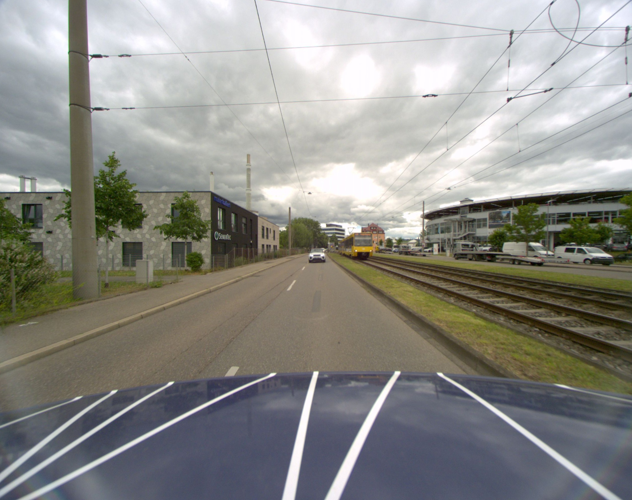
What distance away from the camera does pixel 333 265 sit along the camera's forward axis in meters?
20.4

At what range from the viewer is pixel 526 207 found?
2987 centimetres

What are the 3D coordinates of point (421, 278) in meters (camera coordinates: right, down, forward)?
(5.31, 1.42, 12.17)

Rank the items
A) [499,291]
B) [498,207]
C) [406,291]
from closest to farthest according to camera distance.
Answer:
[406,291] < [499,291] < [498,207]

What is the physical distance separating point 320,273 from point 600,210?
70185 millimetres

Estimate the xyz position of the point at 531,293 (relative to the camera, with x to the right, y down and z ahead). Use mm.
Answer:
(7193, 1462, 8061)

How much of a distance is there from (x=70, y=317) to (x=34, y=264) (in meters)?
2.10

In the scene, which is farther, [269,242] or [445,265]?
[269,242]

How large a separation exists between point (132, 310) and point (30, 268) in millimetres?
2910

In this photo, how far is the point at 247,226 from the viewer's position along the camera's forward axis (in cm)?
3555

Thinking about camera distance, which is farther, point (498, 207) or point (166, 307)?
point (498, 207)

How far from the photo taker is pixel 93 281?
306 inches

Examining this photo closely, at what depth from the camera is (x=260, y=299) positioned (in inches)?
328

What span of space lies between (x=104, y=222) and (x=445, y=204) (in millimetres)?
72184

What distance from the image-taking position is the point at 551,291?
27.9 ft

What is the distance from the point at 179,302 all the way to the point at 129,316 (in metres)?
1.65

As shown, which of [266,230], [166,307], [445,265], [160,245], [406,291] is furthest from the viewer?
[266,230]

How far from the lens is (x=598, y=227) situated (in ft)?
124

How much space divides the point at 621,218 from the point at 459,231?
153ft

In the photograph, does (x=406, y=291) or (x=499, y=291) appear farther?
(x=499, y=291)

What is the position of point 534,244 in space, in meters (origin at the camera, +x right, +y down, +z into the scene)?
(28.29, -0.68, 31.21)

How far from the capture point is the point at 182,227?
15.4 meters

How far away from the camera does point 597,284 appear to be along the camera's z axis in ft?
28.3
